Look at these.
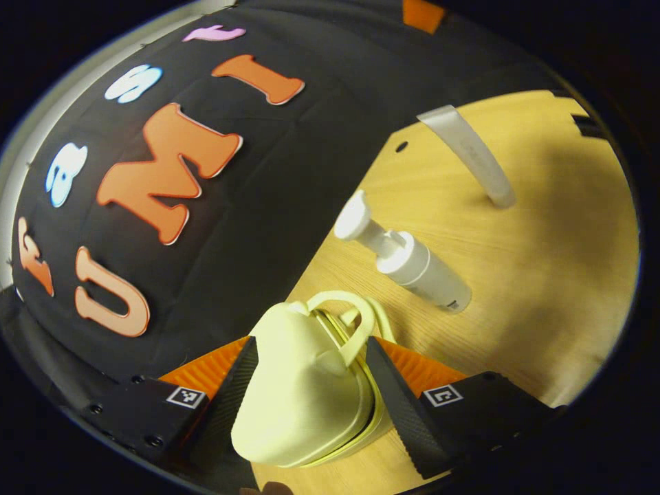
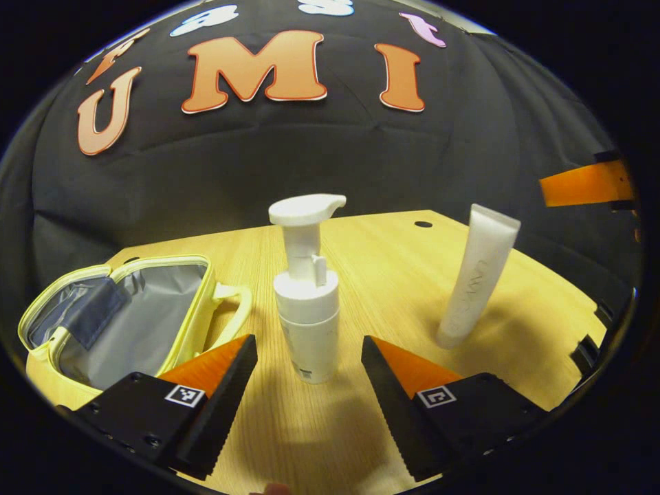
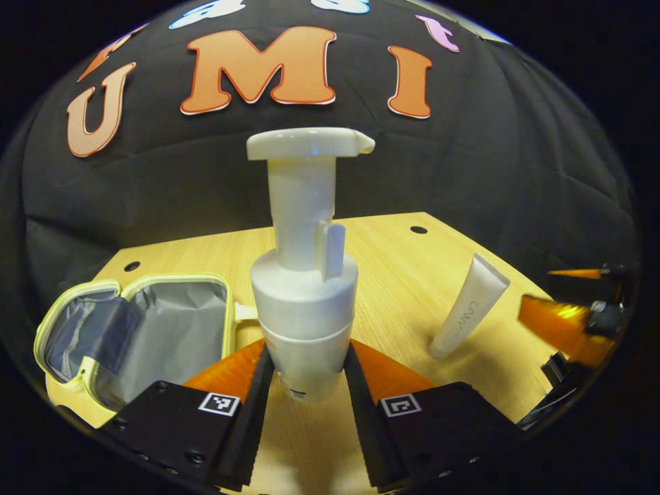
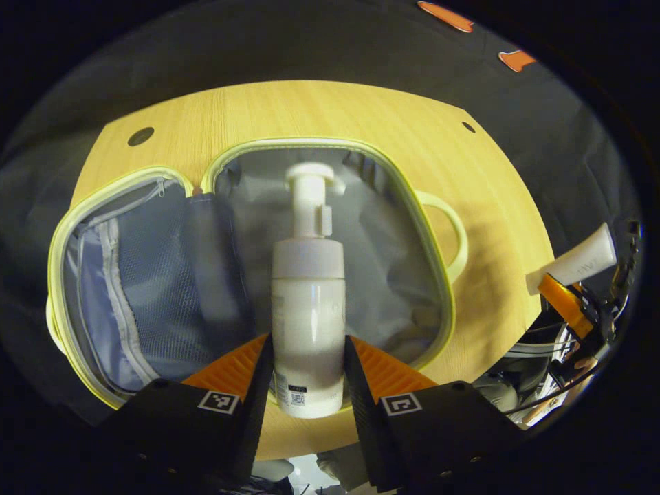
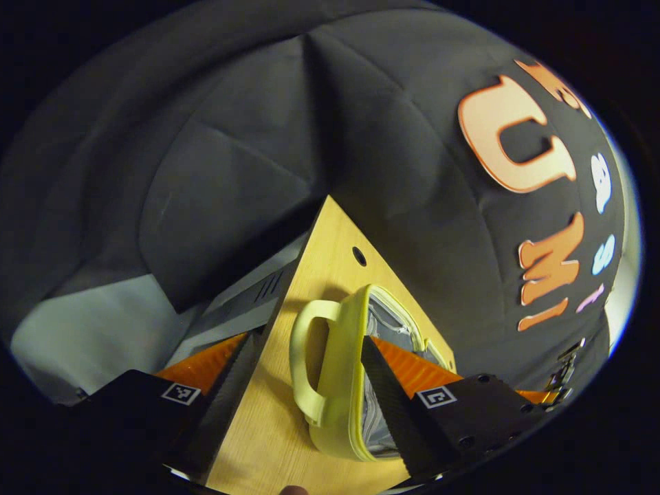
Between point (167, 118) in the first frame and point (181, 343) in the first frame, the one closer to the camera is point (167, 118) in the first frame.
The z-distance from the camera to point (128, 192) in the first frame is 0.382 m.
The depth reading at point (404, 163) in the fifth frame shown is 0.488 m.
